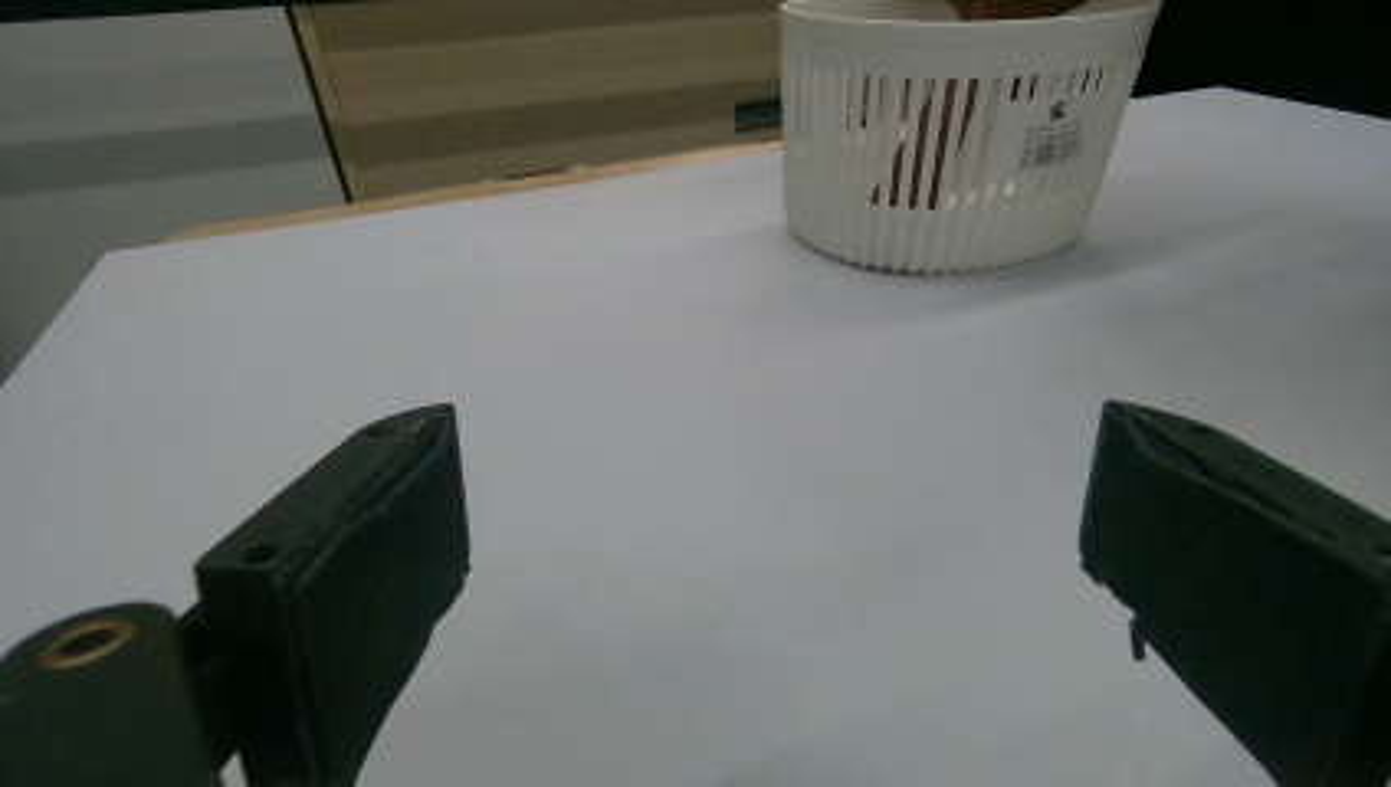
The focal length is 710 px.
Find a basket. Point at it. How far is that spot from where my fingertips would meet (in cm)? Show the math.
Where the fingertips would meet: pixel (757, 440), depth ≈ 11.4 cm
Basket: pixel (959, 139), depth ≈ 27.3 cm
Ahead = object depth − fingertip depth = 27.3 − 11.4 = 15.9 cm
Right of the fingertips ≈ 9.2 cm
Down from the fingertips ≈ -10.5 cm
Total distance = √(ahead² + right² + down²) = √(15.9² + 9.2² + (-10.5)²) = 21.2 cm
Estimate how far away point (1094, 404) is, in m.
0.23
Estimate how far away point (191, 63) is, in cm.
110.9
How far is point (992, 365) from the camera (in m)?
0.25
